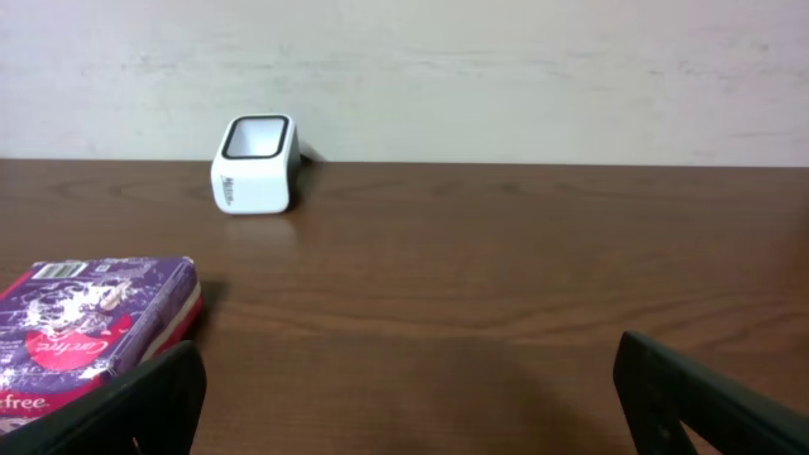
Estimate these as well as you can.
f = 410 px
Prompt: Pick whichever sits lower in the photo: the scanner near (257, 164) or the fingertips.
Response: The fingertips are lower in the photo.

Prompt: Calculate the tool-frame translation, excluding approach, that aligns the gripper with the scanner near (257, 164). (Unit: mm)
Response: The sideways and vertical offset from the gripper's axis to the scanner near (257, 164) is 166 mm left and 59 mm down.

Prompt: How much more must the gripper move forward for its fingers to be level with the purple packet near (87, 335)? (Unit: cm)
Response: I'd say 12.8 cm.

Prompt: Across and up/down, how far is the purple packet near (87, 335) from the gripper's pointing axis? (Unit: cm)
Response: Move the gripper 19.5 cm left and 9.5 cm down.

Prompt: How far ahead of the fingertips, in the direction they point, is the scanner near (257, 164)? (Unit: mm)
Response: 378 mm from the fingertips.

